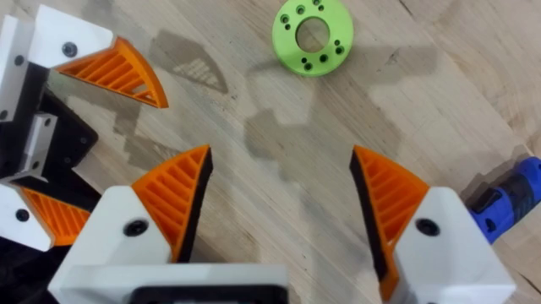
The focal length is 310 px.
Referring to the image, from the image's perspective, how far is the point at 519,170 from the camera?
361 mm

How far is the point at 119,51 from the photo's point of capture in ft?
0.744

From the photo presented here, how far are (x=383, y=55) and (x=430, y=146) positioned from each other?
0.127 meters

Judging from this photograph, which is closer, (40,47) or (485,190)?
(40,47)

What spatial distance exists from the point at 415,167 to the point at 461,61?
13.5 cm

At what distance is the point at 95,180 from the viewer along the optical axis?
441 mm

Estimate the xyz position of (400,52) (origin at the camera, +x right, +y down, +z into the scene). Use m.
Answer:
(0.146, -0.111, 0.359)

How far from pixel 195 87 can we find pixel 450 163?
1.094 ft

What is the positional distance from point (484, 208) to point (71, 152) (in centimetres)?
52.5

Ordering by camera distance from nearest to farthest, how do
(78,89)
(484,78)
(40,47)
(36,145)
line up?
(40,47), (36,145), (484,78), (78,89)

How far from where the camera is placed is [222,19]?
370 mm

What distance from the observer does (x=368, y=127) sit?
384mm

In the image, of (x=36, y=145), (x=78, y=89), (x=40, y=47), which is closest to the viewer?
(x=40, y=47)

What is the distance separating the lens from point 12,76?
210 mm

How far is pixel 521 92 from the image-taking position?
35.7cm

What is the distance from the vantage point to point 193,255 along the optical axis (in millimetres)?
456

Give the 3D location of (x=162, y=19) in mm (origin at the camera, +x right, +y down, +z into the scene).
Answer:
(-136, -157, 377)

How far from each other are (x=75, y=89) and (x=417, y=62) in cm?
43.3

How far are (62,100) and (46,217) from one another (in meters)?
0.239

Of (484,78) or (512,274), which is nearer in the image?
(484,78)

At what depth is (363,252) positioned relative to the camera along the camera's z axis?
1.403 ft

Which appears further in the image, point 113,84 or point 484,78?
point 484,78

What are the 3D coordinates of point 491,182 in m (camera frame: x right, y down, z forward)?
(0.272, 0.044, 0.387)
